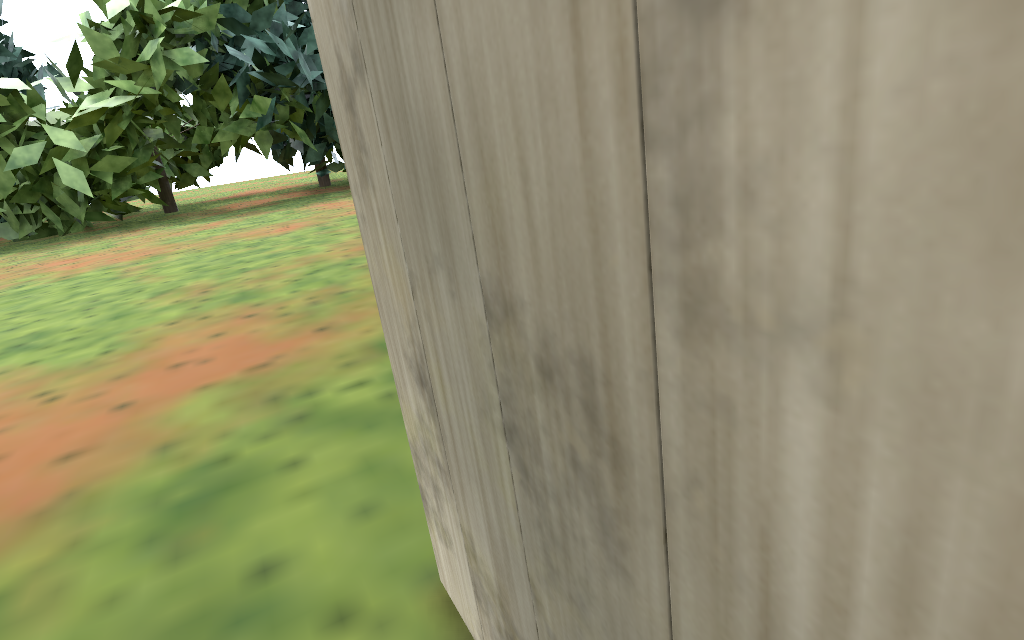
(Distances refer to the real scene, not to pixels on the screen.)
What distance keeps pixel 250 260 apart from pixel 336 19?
3945 millimetres

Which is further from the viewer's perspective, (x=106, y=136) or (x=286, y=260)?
(x=106, y=136)

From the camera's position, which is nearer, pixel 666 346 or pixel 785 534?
pixel 785 534

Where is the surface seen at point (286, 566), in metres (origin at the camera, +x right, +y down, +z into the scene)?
(-0.391, 0.427, 0.963)

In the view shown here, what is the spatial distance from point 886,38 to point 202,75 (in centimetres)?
1005.5

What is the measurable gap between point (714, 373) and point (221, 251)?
5178mm

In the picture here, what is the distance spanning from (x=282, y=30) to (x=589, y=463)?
1007.5 centimetres

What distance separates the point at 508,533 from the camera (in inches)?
18.84

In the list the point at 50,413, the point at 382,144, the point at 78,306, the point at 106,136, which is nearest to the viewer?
the point at 382,144

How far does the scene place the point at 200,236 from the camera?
5971 millimetres

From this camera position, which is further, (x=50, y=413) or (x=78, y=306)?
(x=78, y=306)

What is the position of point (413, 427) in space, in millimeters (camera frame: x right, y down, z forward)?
(-126, 137, 711)

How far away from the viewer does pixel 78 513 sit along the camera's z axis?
1.211 meters

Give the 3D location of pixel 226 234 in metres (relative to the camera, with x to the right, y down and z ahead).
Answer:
(-2.985, -0.894, 5.811)

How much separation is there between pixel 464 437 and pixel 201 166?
13.435m

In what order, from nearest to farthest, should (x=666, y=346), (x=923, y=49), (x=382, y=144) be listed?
(x=923, y=49) → (x=666, y=346) → (x=382, y=144)

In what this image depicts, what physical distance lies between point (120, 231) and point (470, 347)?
951.6 centimetres

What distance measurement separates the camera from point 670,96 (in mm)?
186

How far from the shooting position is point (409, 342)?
60.4 centimetres

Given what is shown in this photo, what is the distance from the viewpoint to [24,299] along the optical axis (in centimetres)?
382.1

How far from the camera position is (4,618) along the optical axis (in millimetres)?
939

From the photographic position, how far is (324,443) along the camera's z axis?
53.22 inches

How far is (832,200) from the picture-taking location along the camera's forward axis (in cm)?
14.7
